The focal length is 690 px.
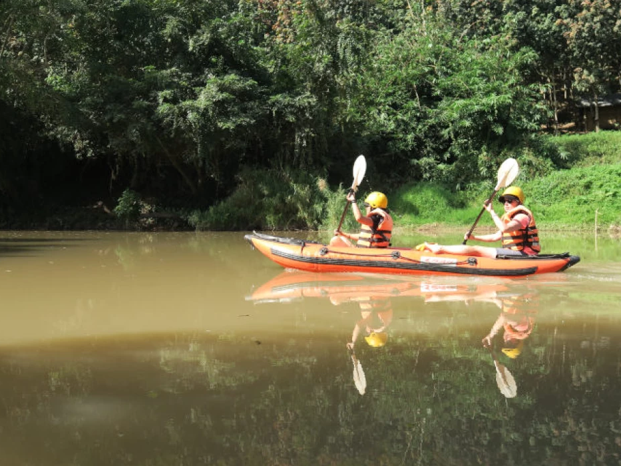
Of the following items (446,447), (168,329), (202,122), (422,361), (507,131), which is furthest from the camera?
(507,131)

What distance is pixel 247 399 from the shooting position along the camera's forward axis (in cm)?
382

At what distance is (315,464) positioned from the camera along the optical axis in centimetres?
303

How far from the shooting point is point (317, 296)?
748cm

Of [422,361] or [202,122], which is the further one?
[202,122]

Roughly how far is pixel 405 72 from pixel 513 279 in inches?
560

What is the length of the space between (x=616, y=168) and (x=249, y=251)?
457 inches

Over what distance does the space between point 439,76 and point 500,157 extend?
338 cm

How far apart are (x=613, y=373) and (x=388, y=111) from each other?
58.6ft

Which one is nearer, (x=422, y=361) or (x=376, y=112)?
(x=422, y=361)

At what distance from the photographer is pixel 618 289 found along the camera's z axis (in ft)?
24.8

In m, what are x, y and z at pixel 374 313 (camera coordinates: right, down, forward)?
(0.59, 0.75, 6.39)

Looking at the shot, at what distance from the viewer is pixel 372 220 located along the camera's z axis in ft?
30.8

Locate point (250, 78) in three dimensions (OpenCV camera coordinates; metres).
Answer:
(-1.53, -3.95, 17.67)

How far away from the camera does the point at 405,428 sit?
134 inches

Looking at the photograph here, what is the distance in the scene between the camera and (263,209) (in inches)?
709

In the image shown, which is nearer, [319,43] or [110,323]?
[110,323]

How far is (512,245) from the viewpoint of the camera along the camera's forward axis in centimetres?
899

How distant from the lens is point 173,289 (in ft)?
25.7

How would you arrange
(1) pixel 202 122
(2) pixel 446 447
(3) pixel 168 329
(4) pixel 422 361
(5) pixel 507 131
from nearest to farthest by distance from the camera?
1. (2) pixel 446 447
2. (4) pixel 422 361
3. (3) pixel 168 329
4. (1) pixel 202 122
5. (5) pixel 507 131

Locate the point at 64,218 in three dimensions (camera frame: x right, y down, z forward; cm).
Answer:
(-685, -40, 1919)

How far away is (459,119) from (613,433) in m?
17.9

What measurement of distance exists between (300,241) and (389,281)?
161 centimetres
